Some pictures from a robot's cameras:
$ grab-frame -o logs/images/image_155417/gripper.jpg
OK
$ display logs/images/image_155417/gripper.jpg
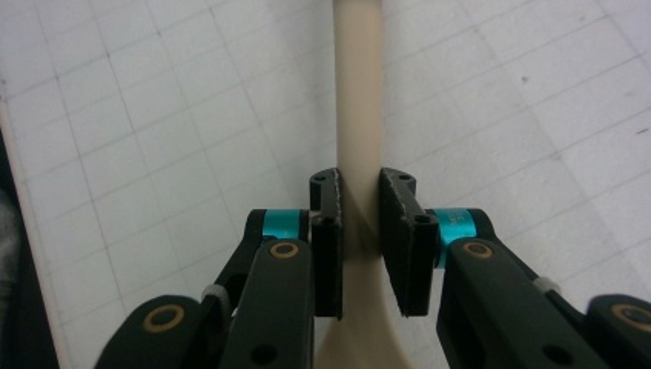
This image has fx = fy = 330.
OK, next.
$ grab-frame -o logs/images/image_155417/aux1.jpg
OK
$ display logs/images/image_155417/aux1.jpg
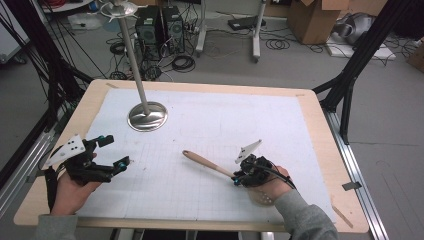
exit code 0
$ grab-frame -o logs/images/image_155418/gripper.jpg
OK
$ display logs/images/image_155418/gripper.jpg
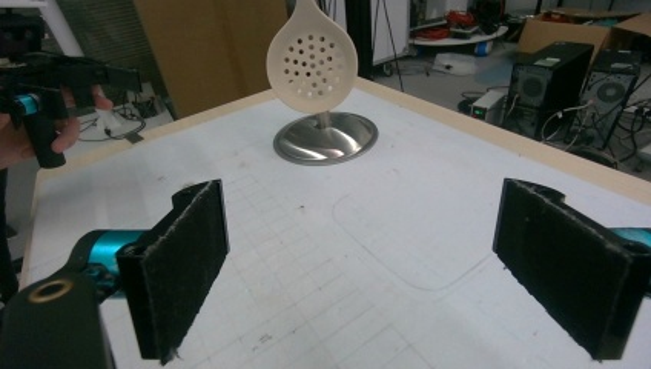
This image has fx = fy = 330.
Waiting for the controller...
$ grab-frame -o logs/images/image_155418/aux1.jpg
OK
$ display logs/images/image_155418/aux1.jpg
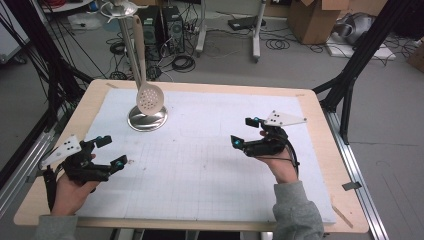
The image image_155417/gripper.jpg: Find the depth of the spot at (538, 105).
The distance between the lens and the spot at (538, 105) is 4.9 inches.
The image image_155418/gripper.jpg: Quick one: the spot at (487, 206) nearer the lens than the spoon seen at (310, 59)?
Yes
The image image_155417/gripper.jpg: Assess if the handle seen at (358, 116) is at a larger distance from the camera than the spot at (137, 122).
No
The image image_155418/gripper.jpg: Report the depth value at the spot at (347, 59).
Measured from the camera, the spot at (347, 59) is 15.9 inches away.
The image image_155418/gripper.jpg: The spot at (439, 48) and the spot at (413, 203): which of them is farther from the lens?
Of the spot at (439, 48) and the spot at (413, 203), the more distant from the viewpoint is the spot at (439, 48).
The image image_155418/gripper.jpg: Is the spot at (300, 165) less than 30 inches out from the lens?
Yes
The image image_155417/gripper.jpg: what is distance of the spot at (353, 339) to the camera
The spot at (353, 339) has a depth from the camera of 3.5 inches.
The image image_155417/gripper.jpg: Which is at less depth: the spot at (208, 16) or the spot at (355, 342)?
Of the two, the spot at (208, 16) and the spot at (355, 342), the one nearest the camera is the spot at (355, 342).
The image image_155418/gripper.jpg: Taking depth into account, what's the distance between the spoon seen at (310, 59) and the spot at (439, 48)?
The segment joining the spoon seen at (310, 59) and the spot at (439, 48) has a length of 108.0 inches.
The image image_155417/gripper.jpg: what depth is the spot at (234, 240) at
The camera is separated from the spot at (234, 240) by 4.8 inches.
